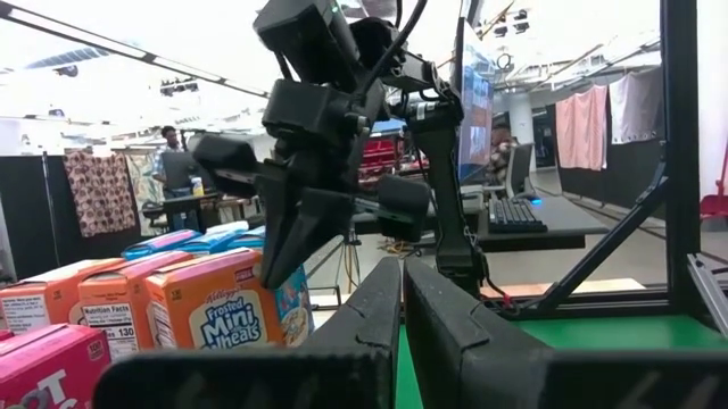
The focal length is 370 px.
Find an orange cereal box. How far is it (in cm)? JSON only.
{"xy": [213, 306], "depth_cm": 25.5}
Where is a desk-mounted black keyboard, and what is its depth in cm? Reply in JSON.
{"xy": [512, 217], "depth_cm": 112.7}
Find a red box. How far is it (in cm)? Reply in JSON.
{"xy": [54, 358], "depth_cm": 13.9}
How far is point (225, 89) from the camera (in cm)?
493.2
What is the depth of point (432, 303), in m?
0.075
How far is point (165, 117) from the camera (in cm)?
507.3
